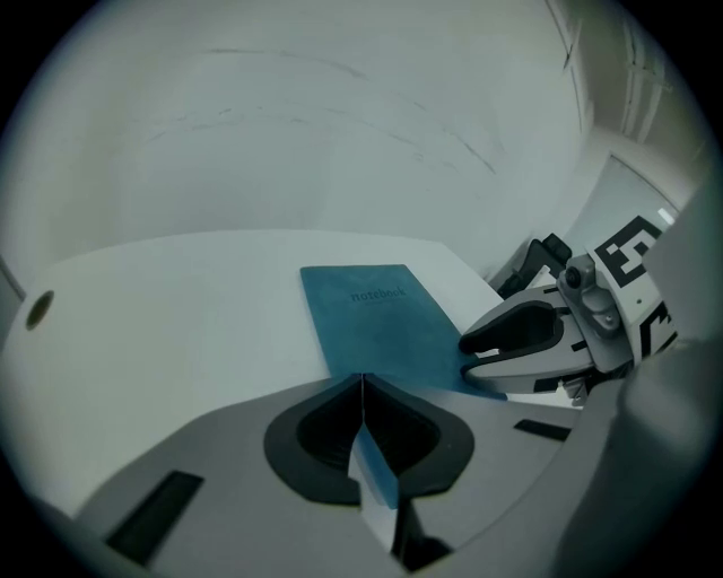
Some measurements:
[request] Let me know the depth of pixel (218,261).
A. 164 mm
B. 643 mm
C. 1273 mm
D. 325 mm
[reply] A
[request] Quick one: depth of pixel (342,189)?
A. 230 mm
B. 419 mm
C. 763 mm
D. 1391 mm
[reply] B
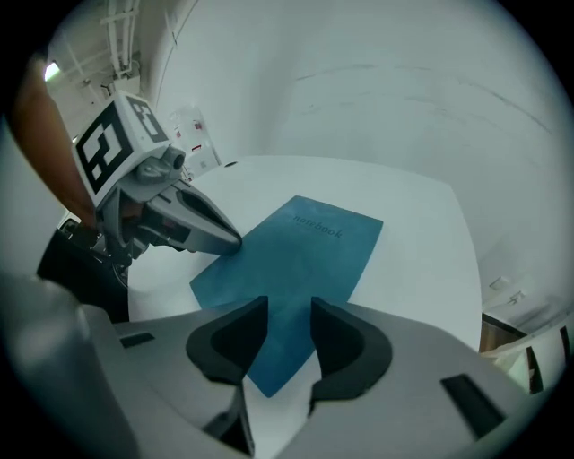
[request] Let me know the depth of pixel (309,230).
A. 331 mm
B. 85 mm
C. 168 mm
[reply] C
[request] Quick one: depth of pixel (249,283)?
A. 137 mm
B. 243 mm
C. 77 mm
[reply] A
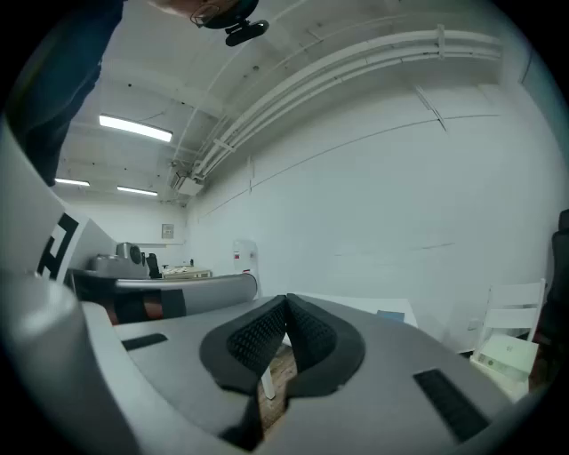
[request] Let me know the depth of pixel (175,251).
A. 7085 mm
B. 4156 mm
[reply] B
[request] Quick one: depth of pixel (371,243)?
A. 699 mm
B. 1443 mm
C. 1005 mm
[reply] C
